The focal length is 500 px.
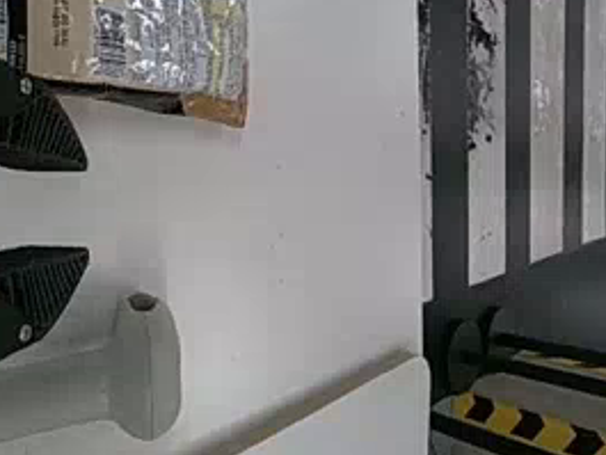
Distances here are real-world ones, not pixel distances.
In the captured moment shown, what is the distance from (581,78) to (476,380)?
225.6cm

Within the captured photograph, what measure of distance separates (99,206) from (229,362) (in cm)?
15.3

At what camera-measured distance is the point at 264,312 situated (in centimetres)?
38.6

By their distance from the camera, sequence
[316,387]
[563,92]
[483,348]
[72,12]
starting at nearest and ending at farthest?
[72,12] → [316,387] → [483,348] → [563,92]

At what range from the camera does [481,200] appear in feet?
8.00

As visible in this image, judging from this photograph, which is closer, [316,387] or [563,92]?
[316,387]

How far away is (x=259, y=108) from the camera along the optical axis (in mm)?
373

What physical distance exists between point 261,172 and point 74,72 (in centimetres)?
17.2

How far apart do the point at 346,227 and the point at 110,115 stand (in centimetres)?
24.0

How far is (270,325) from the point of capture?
39.3 cm

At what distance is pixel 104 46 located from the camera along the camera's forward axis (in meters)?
0.24

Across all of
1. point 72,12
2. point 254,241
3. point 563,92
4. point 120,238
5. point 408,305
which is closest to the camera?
point 72,12

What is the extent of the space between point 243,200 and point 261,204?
1.9 centimetres

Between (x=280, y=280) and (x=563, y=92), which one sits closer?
(x=280, y=280)

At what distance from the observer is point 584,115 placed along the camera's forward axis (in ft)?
11.56

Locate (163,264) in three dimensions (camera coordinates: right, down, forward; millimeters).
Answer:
(-91, 24, 317)

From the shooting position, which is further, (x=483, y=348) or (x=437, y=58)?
(x=483, y=348)

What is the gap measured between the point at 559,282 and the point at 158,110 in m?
3.47

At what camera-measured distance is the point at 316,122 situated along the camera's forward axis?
0.42 metres

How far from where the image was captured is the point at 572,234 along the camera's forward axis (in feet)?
11.38

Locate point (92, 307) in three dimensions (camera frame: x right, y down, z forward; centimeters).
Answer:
(-12.4, 4.8, 28.3)

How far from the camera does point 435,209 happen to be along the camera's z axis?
2128mm

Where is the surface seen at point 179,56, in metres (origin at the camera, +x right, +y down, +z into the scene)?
(-0.071, -0.099, 0.276)
